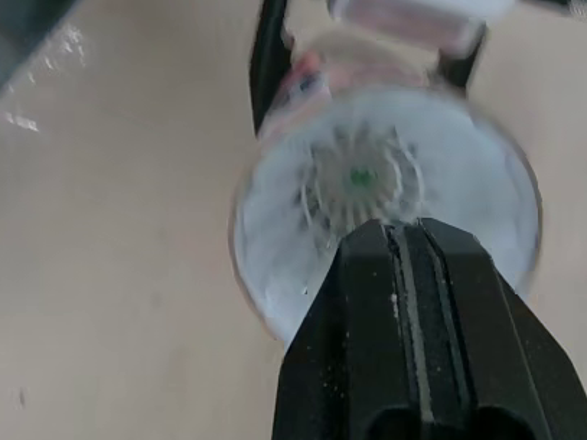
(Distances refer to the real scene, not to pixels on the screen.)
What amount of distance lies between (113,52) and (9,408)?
15.3 centimetres

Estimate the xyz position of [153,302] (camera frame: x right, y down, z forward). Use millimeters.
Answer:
(-56, 33, 239)

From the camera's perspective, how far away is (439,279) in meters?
0.07

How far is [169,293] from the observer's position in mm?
241

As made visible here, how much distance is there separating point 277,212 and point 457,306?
0.07 m

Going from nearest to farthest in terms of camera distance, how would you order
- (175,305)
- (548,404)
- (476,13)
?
(548,404) < (476,13) < (175,305)

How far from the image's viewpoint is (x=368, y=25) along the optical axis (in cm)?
13.6

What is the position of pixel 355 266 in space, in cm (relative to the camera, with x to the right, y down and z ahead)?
(0.8, 0.6, 7.3)

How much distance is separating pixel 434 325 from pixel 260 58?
0.519ft

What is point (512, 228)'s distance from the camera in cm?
12.8

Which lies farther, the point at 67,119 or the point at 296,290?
the point at 67,119

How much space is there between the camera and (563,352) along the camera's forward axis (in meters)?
0.07

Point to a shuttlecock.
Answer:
[356,175]

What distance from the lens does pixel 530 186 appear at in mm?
125

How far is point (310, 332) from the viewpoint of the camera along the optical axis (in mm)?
71

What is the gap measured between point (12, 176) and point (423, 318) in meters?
0.22

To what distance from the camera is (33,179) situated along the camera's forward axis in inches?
9.63

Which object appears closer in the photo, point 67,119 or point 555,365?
point 555,365
